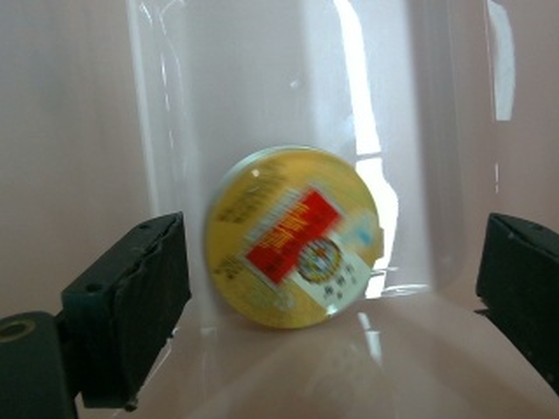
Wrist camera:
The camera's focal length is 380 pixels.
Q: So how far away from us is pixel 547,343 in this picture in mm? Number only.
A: 71
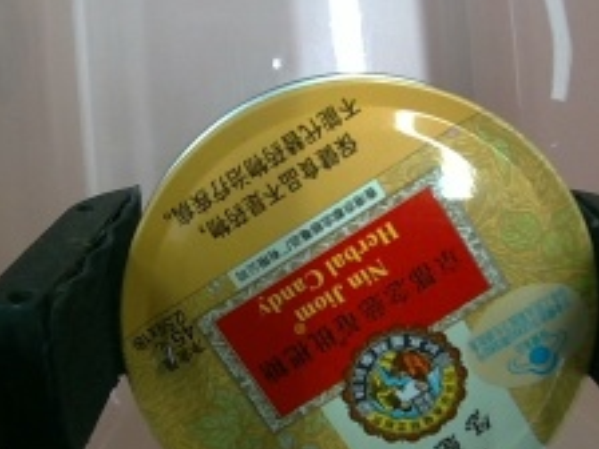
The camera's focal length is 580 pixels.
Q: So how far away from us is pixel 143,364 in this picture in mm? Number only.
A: 81
